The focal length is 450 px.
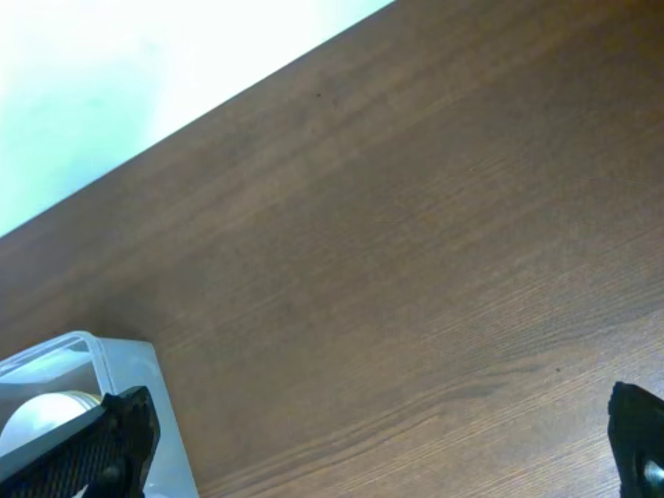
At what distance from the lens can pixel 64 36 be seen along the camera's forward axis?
1.362 feet

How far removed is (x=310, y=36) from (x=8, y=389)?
0.494m

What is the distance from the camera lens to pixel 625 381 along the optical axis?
0.370 metres

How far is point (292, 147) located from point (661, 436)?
473 mm

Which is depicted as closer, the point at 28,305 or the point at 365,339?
the point at 365,339

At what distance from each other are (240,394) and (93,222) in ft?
0.934

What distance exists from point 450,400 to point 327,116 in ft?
1.069

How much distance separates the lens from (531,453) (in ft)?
1.255

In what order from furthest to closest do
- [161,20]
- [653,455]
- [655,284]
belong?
[161,20]
[655,284]
[653,455]

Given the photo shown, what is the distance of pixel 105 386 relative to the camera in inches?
16.17

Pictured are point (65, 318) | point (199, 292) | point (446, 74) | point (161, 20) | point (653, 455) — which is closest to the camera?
point (653, 455)

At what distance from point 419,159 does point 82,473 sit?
1.408 feet

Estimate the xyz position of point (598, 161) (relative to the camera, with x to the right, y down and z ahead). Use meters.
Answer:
(0.257, -0.085, 0.410)

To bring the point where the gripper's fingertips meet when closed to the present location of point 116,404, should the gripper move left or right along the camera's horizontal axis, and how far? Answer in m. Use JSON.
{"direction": "left", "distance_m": 0.048}

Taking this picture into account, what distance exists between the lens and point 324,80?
51.4 cm

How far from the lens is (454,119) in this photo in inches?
18.12

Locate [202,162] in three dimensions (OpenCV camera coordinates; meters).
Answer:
(-0.150, -0.102, 0.541)

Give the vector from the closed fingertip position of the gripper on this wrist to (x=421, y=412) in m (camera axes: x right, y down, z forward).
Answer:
(0.076, 0.120, 0.323)

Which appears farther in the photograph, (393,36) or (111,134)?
(111,134)

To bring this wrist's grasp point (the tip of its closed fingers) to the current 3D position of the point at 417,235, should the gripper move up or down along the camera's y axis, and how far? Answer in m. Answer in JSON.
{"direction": "up", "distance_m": 0.048}

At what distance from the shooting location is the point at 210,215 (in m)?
0.525

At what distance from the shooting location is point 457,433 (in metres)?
0.404

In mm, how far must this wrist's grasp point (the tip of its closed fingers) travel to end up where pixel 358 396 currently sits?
360

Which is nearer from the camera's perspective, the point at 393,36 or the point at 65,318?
the point at 393,36

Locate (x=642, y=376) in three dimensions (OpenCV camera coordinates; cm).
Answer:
(27.1, 11.2, 36.7)

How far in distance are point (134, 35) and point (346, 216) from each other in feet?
0.865

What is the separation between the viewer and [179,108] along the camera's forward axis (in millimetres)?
537
